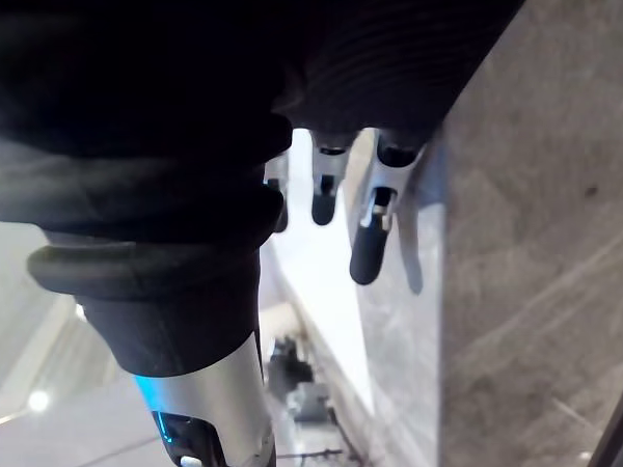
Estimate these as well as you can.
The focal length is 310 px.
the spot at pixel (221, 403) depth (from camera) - 7.0 cm
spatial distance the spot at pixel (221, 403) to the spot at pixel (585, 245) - 19.7 cm
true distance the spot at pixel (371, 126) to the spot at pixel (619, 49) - 11.5 cm
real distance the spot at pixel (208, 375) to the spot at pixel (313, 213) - 12.4 cm
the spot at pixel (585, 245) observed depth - 16.9 cm
